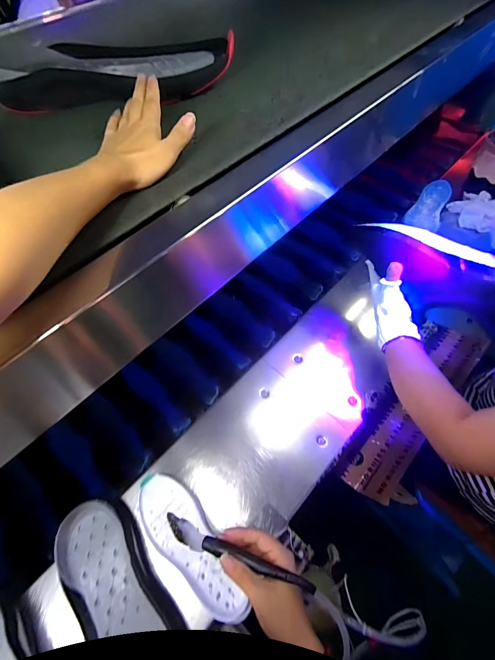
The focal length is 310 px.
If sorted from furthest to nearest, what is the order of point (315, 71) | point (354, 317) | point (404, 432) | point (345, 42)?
1. point (354, 317)
2. point (404, 432)
3. point (345, 42)
4. point (315, 71)

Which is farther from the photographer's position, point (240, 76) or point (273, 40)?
point (273, 40)

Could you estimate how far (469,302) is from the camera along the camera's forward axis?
0.447 meters

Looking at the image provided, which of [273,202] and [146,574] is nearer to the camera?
[146,574]

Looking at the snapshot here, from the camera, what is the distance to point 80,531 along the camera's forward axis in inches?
17.45

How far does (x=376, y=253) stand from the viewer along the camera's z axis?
538 millimetres

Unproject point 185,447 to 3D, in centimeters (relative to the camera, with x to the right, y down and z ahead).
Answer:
(-10.9, 20.8, 54.5)

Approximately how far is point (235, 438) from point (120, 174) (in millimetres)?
449

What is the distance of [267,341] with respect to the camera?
0.709m

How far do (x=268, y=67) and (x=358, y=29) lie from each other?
0.682 ft

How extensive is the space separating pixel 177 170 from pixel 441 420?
455 mm

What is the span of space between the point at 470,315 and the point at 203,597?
54.6 cm

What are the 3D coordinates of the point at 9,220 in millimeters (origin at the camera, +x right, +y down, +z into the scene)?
(-149, -69, 194)

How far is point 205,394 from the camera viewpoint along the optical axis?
64.3 cm

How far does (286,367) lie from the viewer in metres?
0.640

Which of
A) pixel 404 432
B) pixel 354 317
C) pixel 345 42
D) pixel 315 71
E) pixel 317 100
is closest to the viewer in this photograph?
pixel 317 100

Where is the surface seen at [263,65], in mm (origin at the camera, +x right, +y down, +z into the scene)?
(23, -383, 447)

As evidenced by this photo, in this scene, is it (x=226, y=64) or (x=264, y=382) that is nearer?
(x=226, y=64)

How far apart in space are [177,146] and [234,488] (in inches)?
19.52

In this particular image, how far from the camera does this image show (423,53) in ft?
1.452

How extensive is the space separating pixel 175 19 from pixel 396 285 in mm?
573

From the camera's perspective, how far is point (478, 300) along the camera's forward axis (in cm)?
43.7

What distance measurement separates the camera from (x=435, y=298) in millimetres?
480
